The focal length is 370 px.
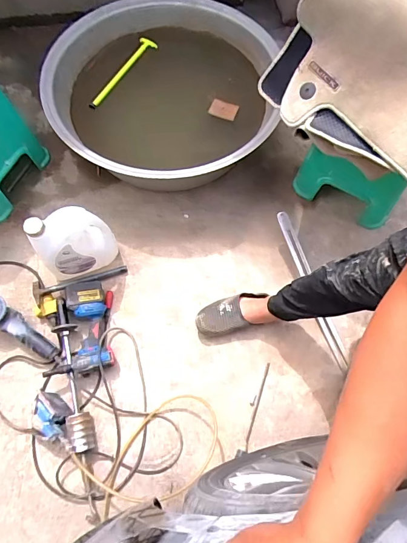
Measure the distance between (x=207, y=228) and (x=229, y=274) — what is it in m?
0.216

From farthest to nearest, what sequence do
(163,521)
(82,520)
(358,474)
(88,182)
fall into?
(88,182)
(82,520)
(163,521)
(358,474)

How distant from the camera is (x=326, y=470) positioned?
12.49 inches

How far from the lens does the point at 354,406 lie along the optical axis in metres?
0.317

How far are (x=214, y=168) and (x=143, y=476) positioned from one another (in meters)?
0.966

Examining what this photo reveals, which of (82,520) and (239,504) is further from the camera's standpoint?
(82,520)

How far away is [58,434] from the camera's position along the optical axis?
106.6cm

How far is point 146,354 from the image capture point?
1.194 meters

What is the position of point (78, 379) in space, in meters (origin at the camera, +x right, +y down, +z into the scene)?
(-0.390, 0.335, 1.157)

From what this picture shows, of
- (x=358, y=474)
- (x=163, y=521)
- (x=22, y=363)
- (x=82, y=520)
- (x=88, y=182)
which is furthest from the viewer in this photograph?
(x=88, y=182)

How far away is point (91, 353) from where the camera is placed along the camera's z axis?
114.0cm

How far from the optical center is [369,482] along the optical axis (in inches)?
11.85

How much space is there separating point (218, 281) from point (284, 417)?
0.484m

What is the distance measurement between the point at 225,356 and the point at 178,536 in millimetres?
747

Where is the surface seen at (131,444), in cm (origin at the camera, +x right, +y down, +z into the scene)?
(-21.5, 51.4, 110.3)

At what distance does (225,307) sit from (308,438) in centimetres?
45.7

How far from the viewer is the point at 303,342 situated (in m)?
1.240

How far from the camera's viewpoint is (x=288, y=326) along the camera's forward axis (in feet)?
4.082

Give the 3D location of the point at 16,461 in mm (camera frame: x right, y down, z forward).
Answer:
(-549, 556, 1087)

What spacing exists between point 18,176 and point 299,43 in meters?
1.100

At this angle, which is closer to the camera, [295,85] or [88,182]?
[295,85]

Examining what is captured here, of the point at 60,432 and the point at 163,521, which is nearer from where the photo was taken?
the point at 163,521

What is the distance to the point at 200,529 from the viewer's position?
1.576 feet
